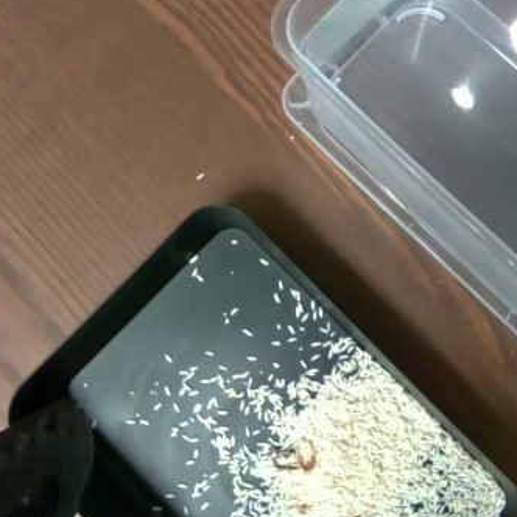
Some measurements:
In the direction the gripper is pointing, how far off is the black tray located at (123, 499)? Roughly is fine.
14 centimeters
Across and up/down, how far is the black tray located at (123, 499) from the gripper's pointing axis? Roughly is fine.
Left by 12 centimeters and down by 21 centimeters
